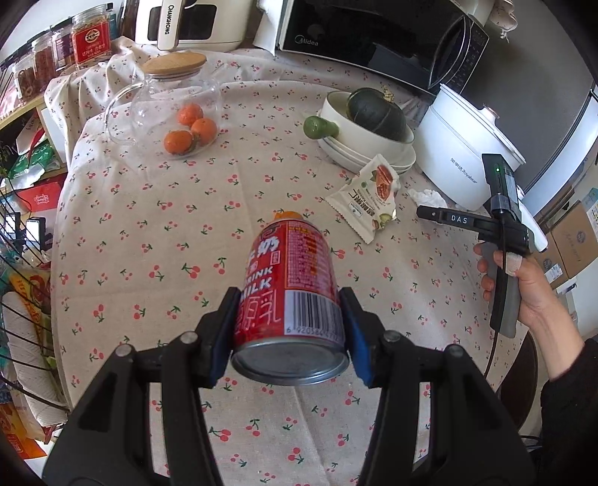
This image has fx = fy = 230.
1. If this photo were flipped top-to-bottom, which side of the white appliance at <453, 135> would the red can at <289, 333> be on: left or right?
Left
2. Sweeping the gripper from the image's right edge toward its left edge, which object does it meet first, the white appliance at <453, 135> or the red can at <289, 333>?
The white appliance
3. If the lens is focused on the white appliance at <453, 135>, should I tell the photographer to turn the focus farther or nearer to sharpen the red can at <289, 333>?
Nearer
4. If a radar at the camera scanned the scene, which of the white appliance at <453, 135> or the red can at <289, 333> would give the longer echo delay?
The white appliance
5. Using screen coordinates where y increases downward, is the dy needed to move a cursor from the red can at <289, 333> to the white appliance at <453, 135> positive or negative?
Negative
